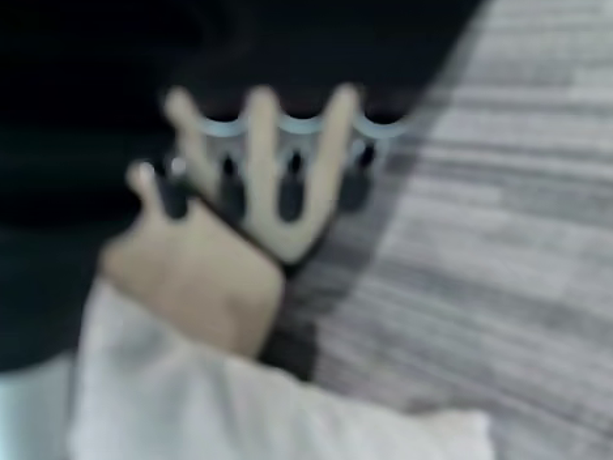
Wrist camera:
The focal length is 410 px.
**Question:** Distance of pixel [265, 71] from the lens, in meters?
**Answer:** Approximately 0.076 m.

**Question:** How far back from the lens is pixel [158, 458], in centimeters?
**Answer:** Close to 15.9 cm.

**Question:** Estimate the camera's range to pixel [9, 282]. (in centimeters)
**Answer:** Somewhere near 8.2 cm.

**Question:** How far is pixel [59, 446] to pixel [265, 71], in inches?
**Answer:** Looks like 4.6 in.

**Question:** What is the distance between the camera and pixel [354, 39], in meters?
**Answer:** Roughly 0.075 m from the viewpoint.

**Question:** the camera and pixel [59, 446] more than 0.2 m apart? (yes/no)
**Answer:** No.

